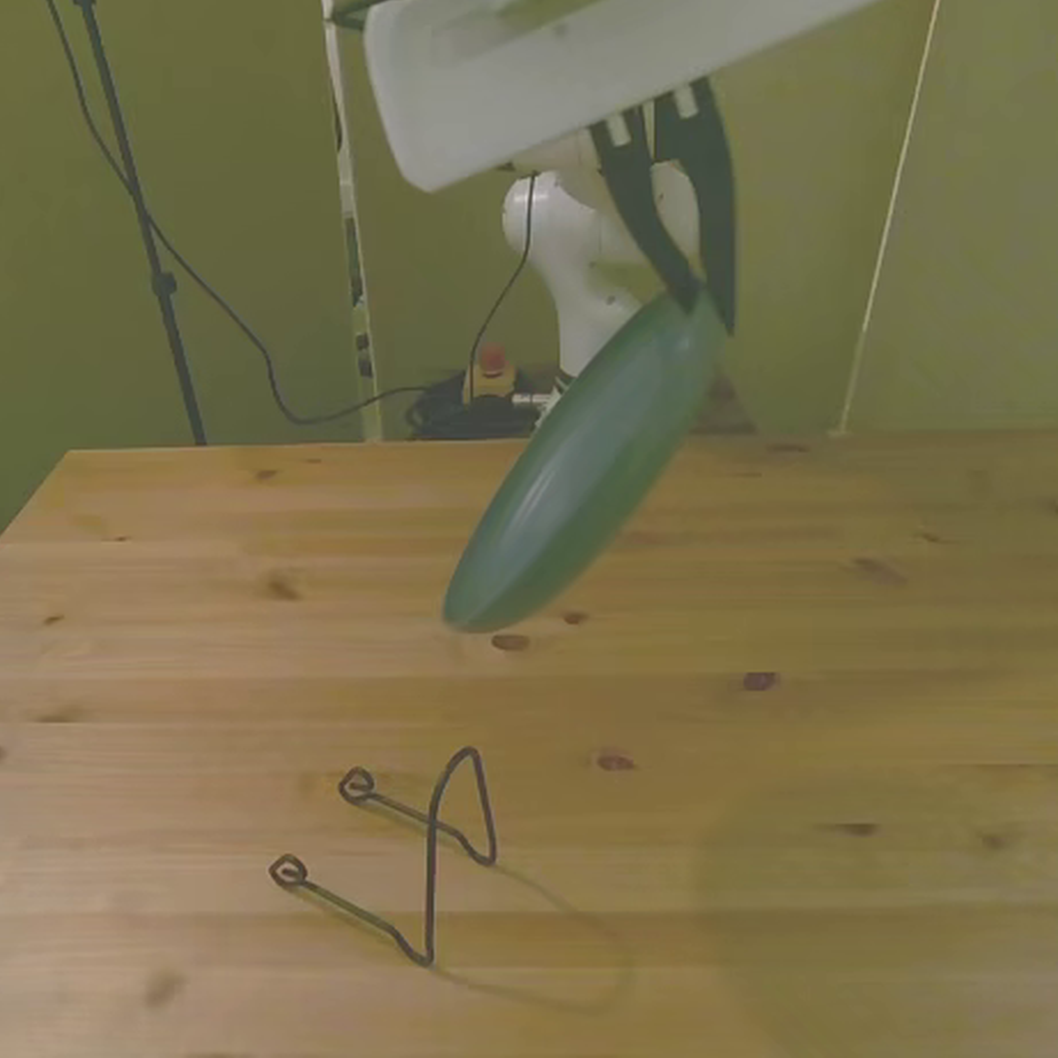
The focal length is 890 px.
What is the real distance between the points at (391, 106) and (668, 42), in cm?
10.7
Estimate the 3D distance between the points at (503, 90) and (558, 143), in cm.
43.6
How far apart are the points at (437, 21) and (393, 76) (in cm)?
2.6
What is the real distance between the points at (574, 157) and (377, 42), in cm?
46.5
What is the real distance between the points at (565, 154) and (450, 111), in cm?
44.9
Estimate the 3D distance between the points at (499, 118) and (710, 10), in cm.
8.5
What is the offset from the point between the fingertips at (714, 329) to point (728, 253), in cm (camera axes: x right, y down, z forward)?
-0.1, -2.6, -2.2
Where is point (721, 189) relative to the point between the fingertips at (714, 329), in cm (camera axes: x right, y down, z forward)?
-0.6, -4.9, -3.0
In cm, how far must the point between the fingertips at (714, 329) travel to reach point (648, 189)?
6.6
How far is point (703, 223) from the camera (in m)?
0.36
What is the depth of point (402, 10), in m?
0.33
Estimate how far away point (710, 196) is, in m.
0.35
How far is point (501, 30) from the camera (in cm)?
33.9
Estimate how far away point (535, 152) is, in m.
0.76
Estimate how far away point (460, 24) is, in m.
0.34
